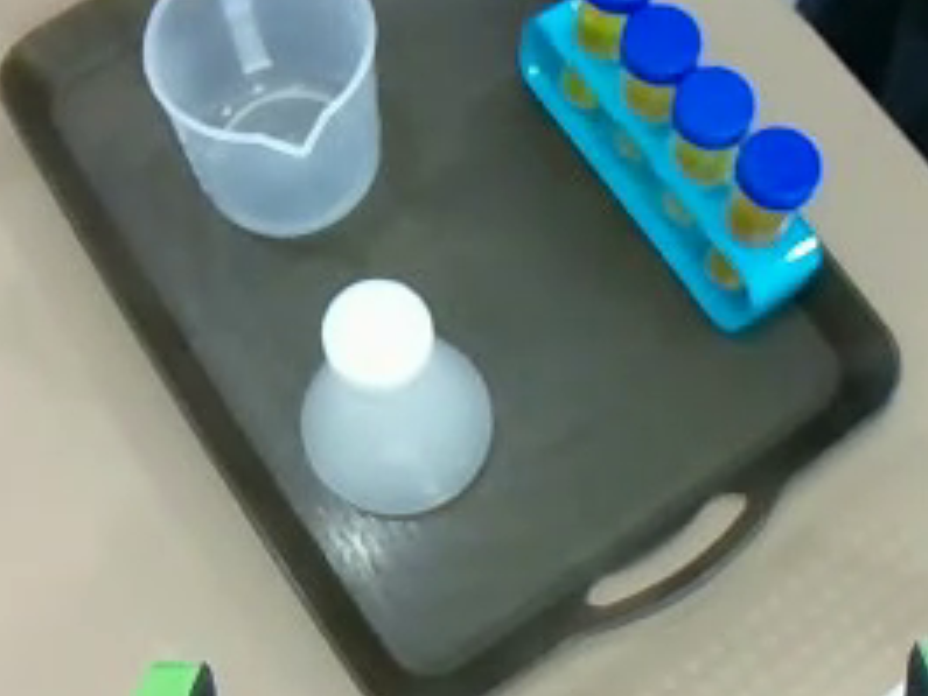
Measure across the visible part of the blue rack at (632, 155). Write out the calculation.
True size ≈ 17.3 cm
Edge pixels: (554, 9), (785, 303)
Apparent size = √((785 - 554)² + (303 - 9)²) = 374 px
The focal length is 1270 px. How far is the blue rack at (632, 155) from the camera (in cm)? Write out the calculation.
Distance from the camera = focal length · true size / apparent size = 1270 · 17.3 / 374 = 58.7 cm
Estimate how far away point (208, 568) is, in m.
0.545
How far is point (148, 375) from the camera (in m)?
0.572
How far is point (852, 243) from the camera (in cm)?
61.8
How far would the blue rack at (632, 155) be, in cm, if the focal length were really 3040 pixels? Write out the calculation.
Distance from the camera = focal length · true size / apparent size = 3040 · 17.3 / 374 = 140.6 cm
